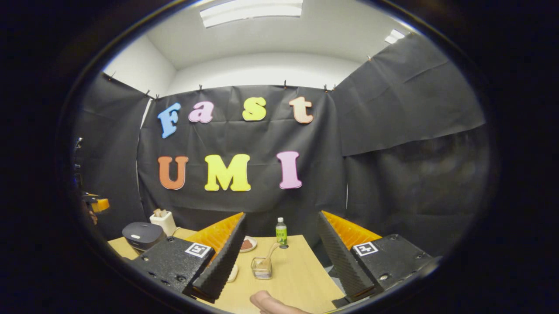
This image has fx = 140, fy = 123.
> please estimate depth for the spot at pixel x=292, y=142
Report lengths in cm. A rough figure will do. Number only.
106
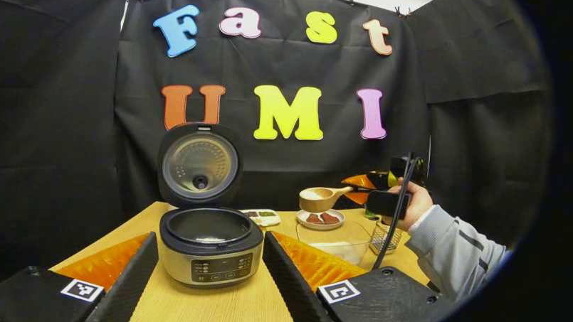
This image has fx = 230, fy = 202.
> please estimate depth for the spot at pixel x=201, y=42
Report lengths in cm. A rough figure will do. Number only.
95
